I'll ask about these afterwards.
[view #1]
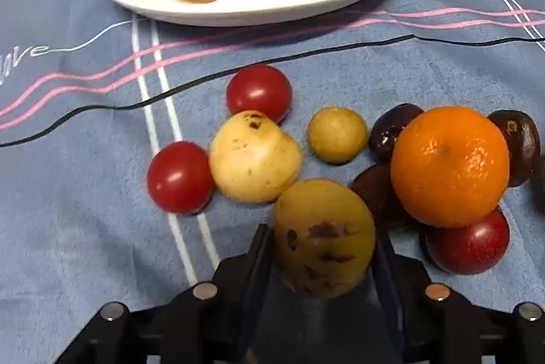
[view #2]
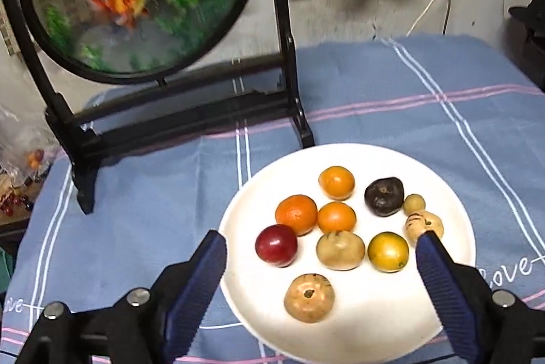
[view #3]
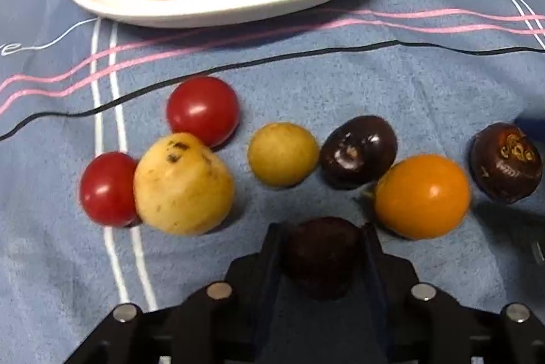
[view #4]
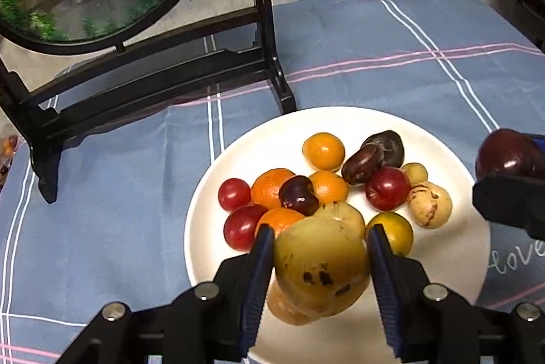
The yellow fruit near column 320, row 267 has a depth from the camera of 0.098 m.
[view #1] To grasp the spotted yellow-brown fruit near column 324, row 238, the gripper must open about 0.035 m.
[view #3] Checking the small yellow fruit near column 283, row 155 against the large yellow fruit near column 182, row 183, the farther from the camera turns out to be the small yellow fruit.
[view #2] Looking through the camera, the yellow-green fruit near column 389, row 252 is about 0.271 m away.
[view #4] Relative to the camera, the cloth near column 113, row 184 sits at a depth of 0.303 m.
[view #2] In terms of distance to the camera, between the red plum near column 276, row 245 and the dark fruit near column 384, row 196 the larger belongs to the dark fruit.
